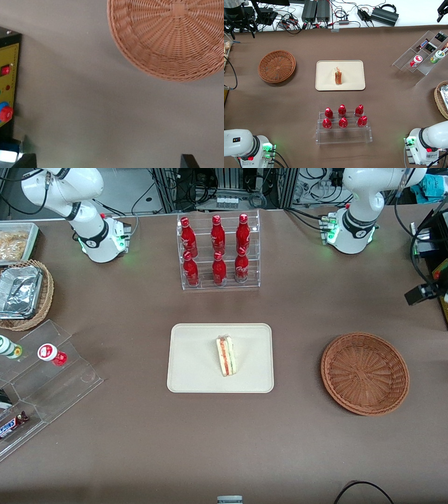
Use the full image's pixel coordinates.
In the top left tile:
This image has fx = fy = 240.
How far does the camera sit from the red button located at [5, 70], in cm? 62.7
How much distance separates the camera from the basket located at [184, 4], in cm? 50.1
Give me the depth of point [197, 100]. Answer in cm. 57.5
